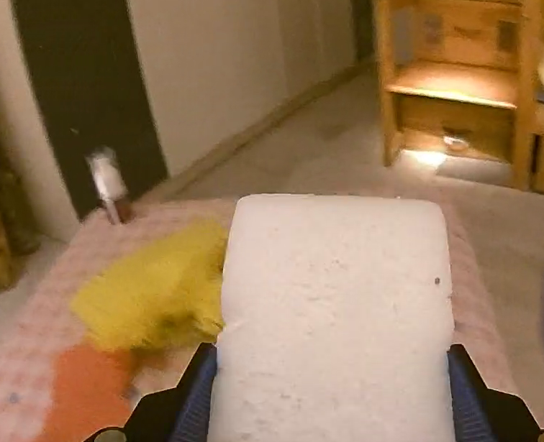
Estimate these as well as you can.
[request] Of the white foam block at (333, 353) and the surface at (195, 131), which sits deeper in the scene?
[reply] surface at (195, 131)
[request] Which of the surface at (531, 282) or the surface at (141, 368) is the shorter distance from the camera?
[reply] surface at (141, 368)
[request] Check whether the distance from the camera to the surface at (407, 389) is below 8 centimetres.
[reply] nope
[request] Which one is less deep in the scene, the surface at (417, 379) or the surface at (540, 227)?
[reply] surface at (417, 379)
